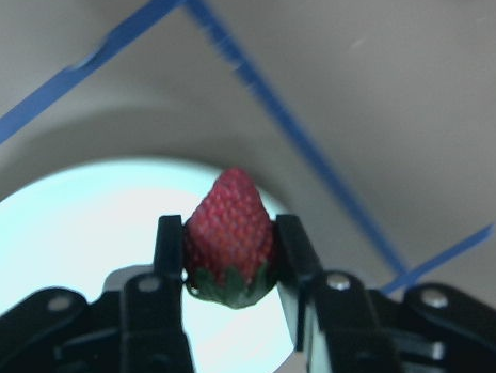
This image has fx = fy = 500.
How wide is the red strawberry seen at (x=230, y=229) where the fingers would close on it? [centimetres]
2.6 centimetres

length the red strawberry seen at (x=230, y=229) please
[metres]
0.040 metres

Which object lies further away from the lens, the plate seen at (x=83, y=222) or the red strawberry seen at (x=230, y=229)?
the plate

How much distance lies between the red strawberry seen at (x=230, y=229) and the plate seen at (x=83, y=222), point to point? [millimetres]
136 millimetres

